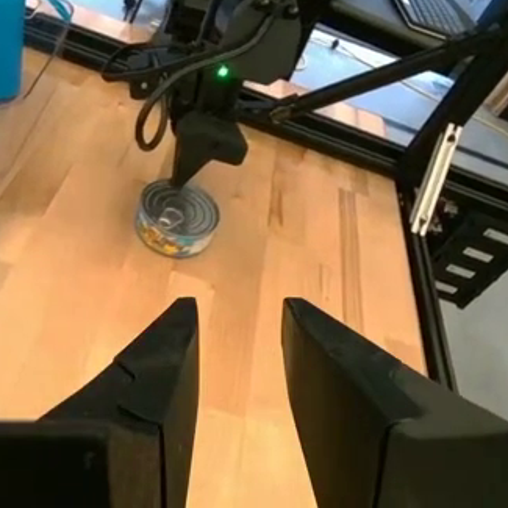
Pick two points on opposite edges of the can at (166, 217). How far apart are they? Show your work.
Physical span ≈ 8.2 cm
Edge pixels: (137, 211), (215, 229)
Span in the image = √((215 − 137)² + (229 − 211)²) = 80 px
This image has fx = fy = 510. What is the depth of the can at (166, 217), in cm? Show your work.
Depth = focal length × physical span ÷ span in the image = 510 × 8.2 ÷ 80 = 52.3 cm
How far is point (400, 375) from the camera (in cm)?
7.1
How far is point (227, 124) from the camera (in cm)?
46.9
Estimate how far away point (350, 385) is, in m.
0.068
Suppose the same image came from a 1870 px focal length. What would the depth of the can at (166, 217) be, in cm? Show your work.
Depth = focal length × physical span ÷ span in the image = 1870 × 8.2 ÷ 80 = 191.7 cm
